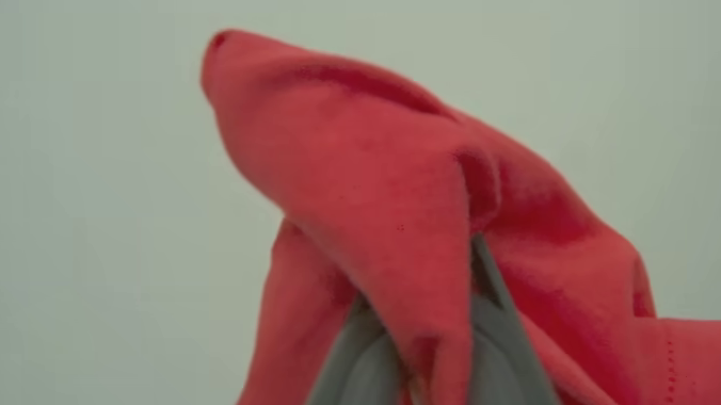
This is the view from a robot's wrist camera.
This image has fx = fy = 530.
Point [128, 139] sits 47.9cm from the camera.
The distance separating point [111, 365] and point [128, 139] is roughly 20.3cm.
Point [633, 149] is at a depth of 66.7cm.
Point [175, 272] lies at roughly 50.2cm from the camera.
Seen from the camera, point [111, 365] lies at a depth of 49.4cm.
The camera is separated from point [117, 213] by 48.1cm.
